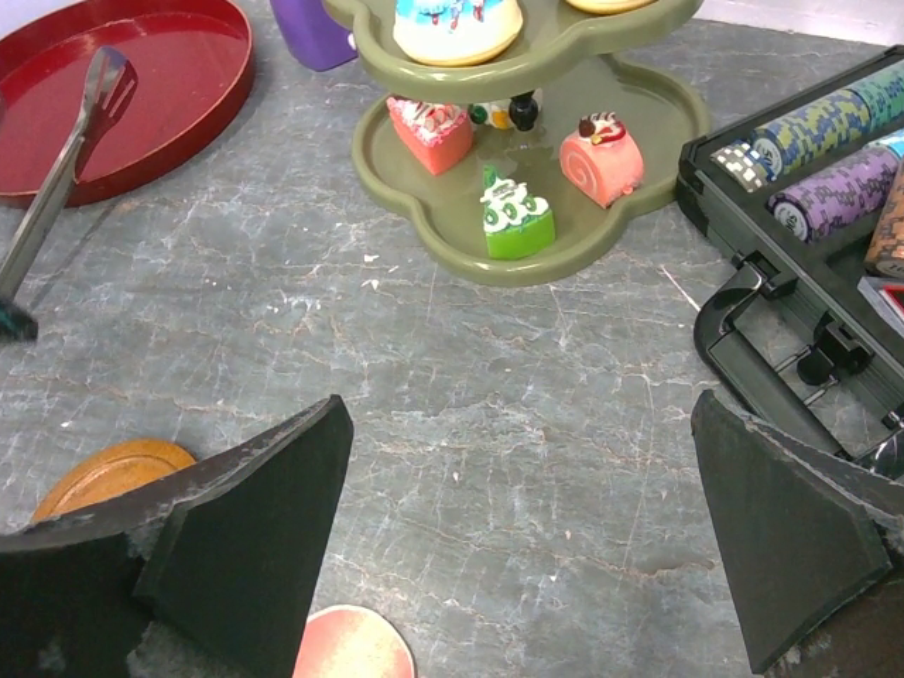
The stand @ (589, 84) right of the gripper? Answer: Yes.
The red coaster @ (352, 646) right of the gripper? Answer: No.
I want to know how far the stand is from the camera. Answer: 0.515 m.
